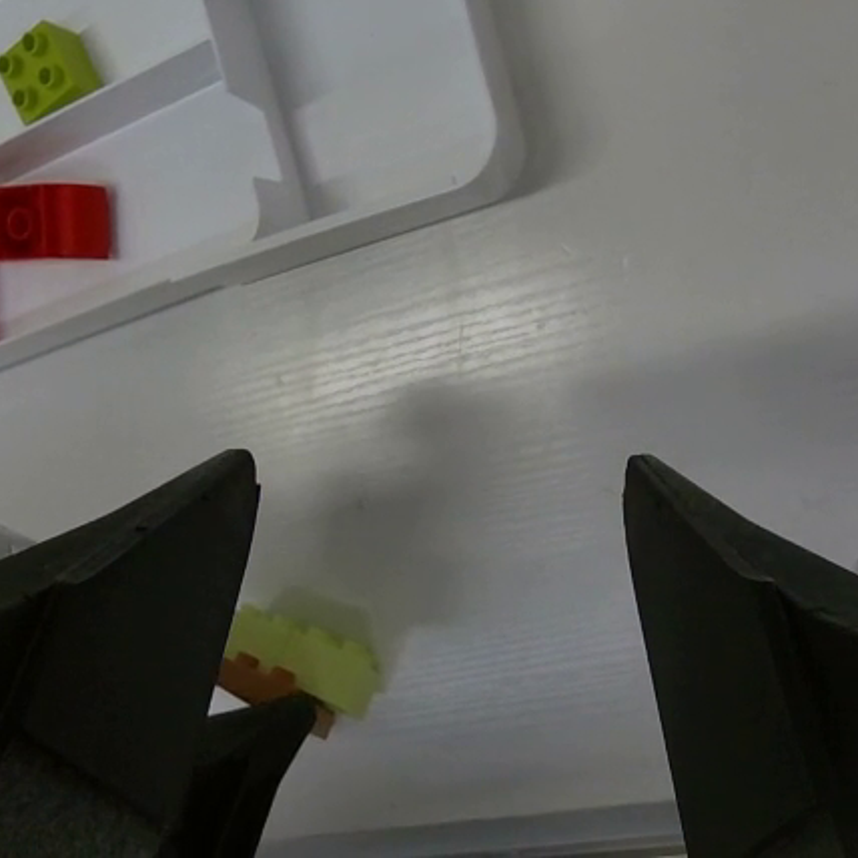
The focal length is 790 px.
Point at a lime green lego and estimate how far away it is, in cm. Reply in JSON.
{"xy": [45, 71], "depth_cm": 32.2}
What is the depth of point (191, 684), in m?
0.118
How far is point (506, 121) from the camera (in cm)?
26.4
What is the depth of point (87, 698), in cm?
8.6
